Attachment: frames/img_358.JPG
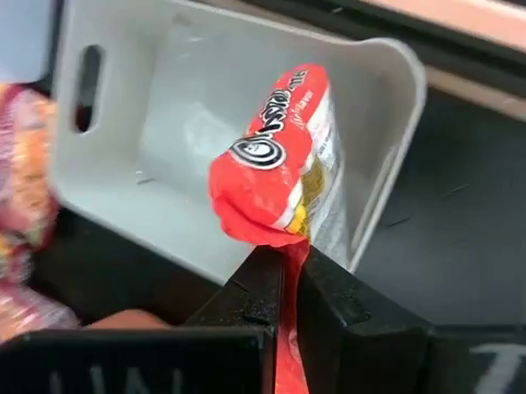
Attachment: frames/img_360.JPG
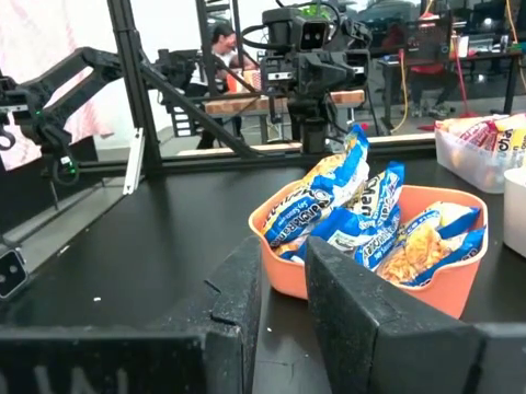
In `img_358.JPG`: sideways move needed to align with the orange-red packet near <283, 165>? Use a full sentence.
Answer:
Laterally, the orange-red packet near <283, 165> lies away from the gripper tips by 4 mm to the left.
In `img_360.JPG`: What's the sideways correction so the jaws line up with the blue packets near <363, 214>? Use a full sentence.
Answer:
With respect to the gripper tips, the lateral displacement of the blue packets near <363, 214> is 83 mm to the right.
